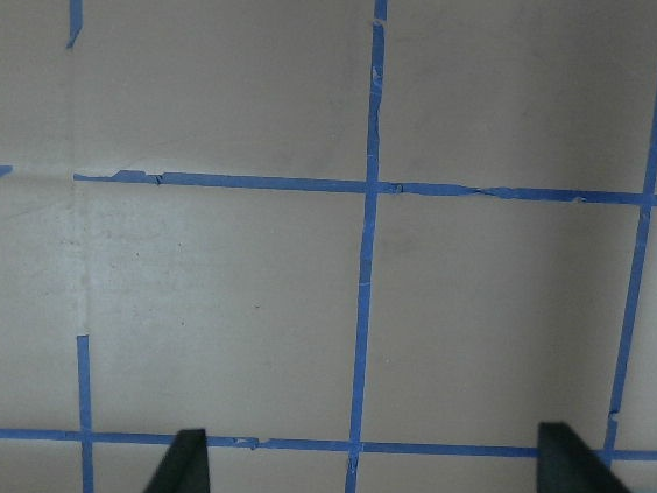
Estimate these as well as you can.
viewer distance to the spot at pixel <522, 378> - 497 mm
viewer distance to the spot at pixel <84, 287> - 469 mm
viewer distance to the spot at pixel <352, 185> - 459 mm
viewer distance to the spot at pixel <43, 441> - 493 mm
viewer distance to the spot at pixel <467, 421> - 504 mm
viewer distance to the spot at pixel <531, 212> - 467 mm
